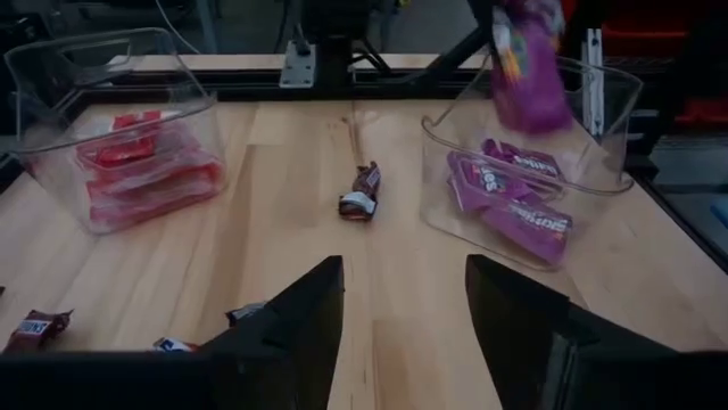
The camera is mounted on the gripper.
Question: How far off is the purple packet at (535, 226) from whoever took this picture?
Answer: Roughly 35.8 centimetres.

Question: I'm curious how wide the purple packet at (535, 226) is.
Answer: Roughly 6.8 centimetres.

